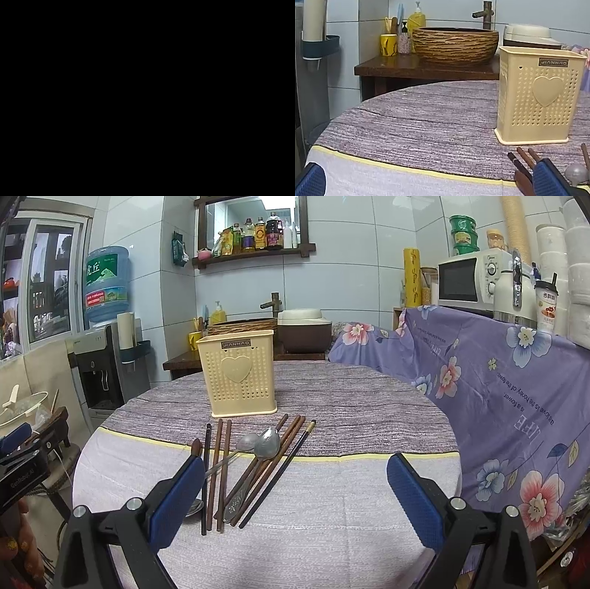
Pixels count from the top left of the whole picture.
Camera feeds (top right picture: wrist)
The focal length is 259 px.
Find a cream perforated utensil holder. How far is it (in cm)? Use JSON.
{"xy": [538, 97], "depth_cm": 38.5}
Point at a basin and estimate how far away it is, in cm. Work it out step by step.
Location: (456, 44)
Edge pixels: (454, 65), (455, 28)
Apparent span = sqrt((455 - 454)^2 + (65 - 28)^2) = 37 px
Physical span ≈ 15.0 cm
Distance from the camera = focal length * physical span / apparent span = 259 * 15.0 / 37 = 105.0 cm
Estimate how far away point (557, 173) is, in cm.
9.0
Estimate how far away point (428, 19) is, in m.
1.400
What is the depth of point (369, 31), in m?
1.179
